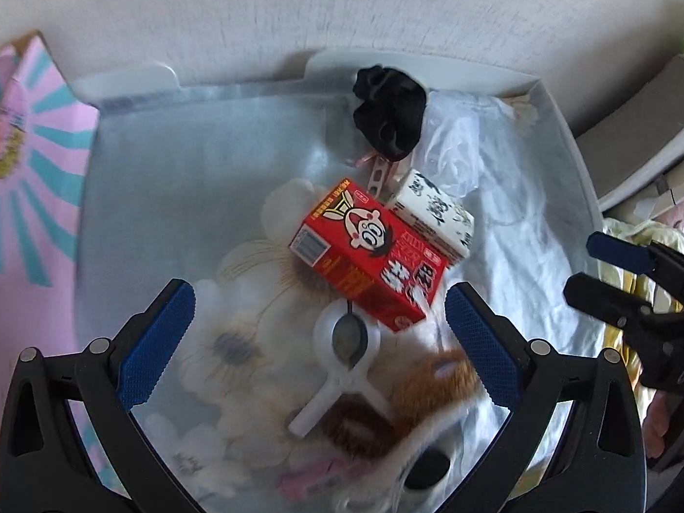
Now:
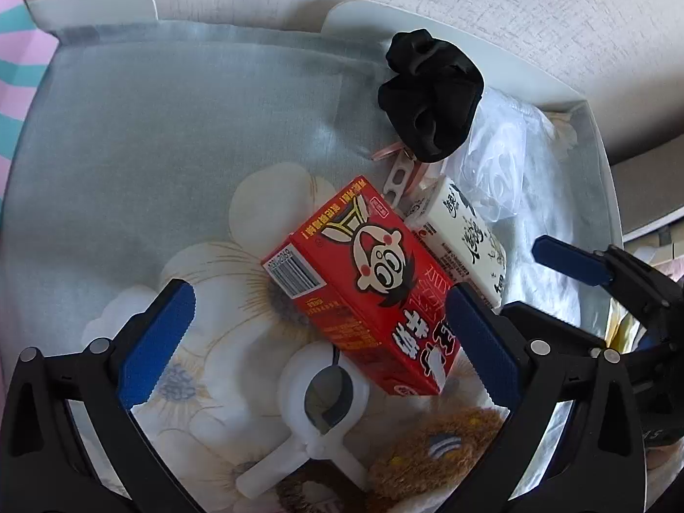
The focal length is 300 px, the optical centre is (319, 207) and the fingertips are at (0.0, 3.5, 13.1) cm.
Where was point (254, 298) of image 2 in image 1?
[286, 275]
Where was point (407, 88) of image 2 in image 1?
[372, 110]
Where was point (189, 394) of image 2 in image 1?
[247, 356]
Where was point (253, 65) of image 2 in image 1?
[259, 112]
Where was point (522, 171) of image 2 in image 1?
[482, 153]
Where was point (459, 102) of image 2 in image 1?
[409, 114]
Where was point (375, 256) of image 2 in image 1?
[361, 226]
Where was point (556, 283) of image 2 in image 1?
[536, 239]
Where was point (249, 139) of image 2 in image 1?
[266, 166]
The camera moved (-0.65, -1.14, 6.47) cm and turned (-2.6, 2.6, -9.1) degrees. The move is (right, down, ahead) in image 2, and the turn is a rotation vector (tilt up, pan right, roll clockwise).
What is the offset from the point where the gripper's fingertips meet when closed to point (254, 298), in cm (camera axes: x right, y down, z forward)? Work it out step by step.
In image 1: (286, 275)
Lens distortion: small
With the camera's turn undone = (286, 275) rotated by (2.6, -2.6, 9.1) degrees = (263, 254)
Parallax in y = 254 − 298 = -44 px
Pixels from centre = 254 − 207 = 47 px
Depth = (focal length × move down − pixels from centre × move ahead) ÷ parallax = (300 × (-1.14) − 47 × 6.47) ÷ (-44) = (-342 − 304.09) ÷ (-44) = -646.09 ÷ (-44) = 14.7 cm
Right of the camera ≈ -3.4 cm
Down from the camera ≈ 4.7 cm
From the fingertips = (right, down, depth) − fingertips = (-3.4, 4.7, 14.7) − (0.0, 3.5, 13.1) = (-3.4, 1.2, 1.6) cm
Between the fingers? maybe
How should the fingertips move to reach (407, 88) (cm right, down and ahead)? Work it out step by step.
In image 1: (372, 110)
Lens distortion: too large to triangulate
Depth ≈ 15.4 cm
Right of the camera ≈ 5.0 cm
Down from the camera ≈ -6.7 cm
From the fingertips = (right, down, depth) − fingertips = (5.0, -6.7, 15.4) − (0.0, 3.5, 13.1) = (5.0, -10.2, 2.3) cm
Between the fingers? no
